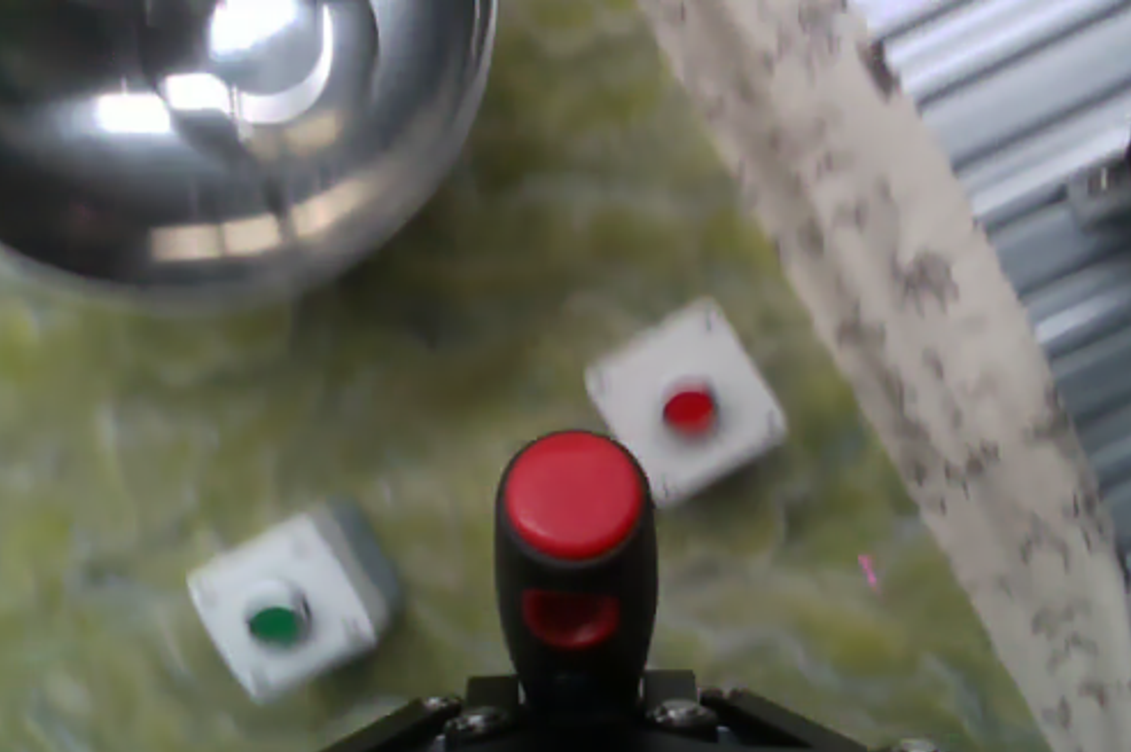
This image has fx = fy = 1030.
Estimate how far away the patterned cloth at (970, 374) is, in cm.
55.7
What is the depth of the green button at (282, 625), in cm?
47.9
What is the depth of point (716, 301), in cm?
56.8
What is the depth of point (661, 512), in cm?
58.1
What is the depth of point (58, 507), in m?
0.585
